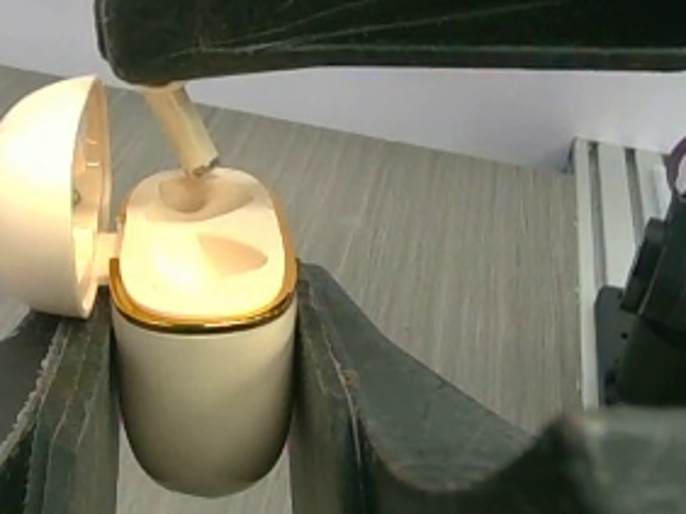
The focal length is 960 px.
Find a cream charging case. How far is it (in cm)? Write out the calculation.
Position in the image: (200, 266)
Edge pixels: (21, 100), (286, 428)
Apparent span = √((286 − 21)² + (428 − 100)²) = 422 px
True span ≈ 5.1 cm
Depth = focal length × true span ÷ apparent span = 960 × 5.1 ÷ 422 = 11.6 cm
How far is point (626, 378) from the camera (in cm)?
51.8
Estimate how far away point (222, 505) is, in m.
0.466
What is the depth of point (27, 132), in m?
0.107
